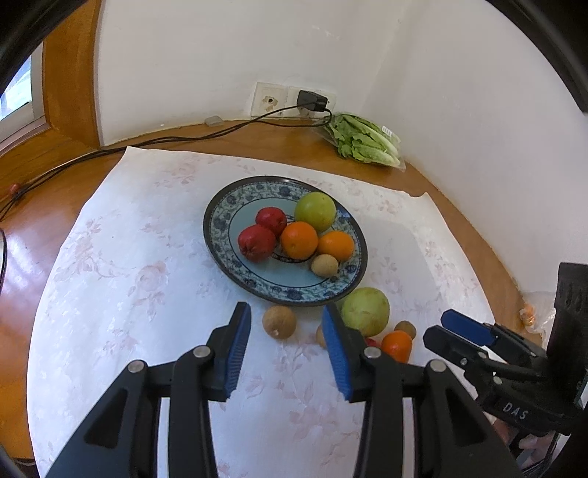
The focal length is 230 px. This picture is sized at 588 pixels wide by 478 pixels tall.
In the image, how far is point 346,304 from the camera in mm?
180

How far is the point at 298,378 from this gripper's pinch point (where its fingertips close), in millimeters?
70

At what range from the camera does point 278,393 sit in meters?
0.146

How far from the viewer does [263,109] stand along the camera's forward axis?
0.444m

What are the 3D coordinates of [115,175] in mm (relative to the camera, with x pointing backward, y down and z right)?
(-241, -108, -237)

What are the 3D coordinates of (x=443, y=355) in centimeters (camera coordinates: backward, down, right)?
(-11.6, 7.1, 11.1)

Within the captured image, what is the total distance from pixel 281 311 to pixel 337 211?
0.162 meters

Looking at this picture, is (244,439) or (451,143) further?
(451,143)

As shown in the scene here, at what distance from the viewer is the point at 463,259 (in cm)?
31.8

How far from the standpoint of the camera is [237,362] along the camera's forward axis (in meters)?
0.085

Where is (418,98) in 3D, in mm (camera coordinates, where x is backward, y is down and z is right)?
(-460, -453, 396)

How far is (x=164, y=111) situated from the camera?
12.69 inches

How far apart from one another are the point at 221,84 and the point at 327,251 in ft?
1.293

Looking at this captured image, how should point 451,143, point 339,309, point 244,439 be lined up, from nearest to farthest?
1. point 244,439
2. point 339,309
3. point 451,143

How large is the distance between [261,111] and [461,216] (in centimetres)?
59.0

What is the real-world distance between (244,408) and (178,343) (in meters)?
0.069

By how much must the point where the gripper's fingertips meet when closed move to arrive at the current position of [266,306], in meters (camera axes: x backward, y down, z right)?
(-0.058, 0.012, -0.015)

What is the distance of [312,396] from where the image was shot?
0.150 metres

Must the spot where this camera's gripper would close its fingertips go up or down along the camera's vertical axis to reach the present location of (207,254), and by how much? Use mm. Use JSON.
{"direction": "up", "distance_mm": 33}

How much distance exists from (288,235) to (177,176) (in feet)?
0.593

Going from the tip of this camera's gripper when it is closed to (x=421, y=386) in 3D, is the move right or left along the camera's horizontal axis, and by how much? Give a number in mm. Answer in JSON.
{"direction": "right", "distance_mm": 49}

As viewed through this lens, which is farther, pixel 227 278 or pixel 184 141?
pixel 184 141

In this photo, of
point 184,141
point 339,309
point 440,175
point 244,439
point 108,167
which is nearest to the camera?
point 244,439

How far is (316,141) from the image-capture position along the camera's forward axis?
449 millimetres

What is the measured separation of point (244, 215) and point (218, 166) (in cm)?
11.6

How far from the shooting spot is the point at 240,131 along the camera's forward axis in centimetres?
39.7

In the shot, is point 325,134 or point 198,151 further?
point 325,134
